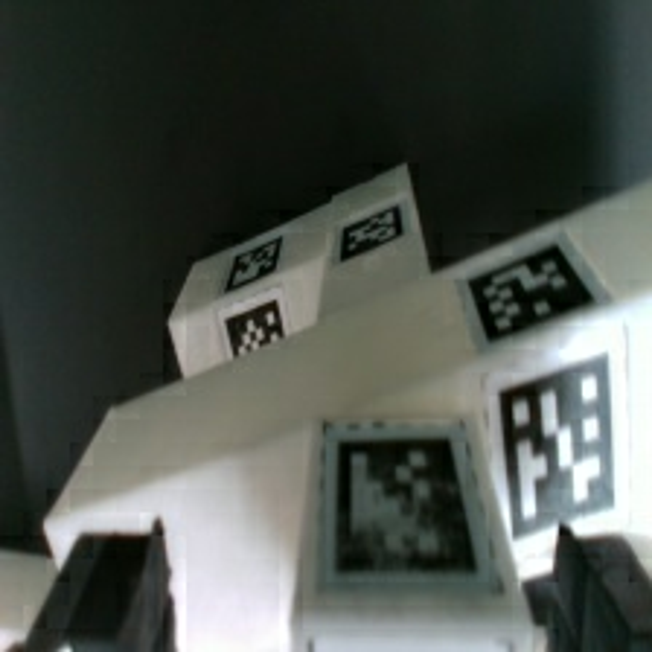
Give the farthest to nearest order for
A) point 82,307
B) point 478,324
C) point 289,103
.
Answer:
point 82,307, point 289,103, point 478,324

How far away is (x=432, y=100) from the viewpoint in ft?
0.563

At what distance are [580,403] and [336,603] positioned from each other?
0.184 ft

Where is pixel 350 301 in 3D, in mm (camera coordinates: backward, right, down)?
(-123, 5, -3)

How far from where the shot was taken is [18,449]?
0.712 feet

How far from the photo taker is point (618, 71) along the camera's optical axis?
164 mm

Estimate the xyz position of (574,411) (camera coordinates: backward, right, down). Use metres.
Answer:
(-0.090, 0.047, 0.010)

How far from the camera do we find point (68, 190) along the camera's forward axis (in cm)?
18.7

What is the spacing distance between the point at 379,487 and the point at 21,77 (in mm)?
178

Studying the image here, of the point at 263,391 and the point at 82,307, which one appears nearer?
the point at 263,391

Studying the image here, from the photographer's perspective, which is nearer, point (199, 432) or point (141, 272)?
point (199, 432)

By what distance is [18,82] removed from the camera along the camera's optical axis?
179mm

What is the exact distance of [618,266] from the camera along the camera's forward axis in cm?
9.4

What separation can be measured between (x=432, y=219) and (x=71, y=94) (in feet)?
0.469

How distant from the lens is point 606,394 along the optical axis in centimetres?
8.8

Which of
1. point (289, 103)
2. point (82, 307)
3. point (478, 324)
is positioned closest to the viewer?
point (478, 324)

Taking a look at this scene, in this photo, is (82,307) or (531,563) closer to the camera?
(531,563)

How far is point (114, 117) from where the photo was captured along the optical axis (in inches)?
7.08

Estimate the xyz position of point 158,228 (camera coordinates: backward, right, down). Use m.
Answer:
(-0.188, -0.070, -0.021)

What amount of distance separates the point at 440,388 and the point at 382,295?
0.099 ft

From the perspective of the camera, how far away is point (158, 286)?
194 mm

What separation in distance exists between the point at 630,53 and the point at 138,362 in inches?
8.05

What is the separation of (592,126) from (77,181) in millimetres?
199
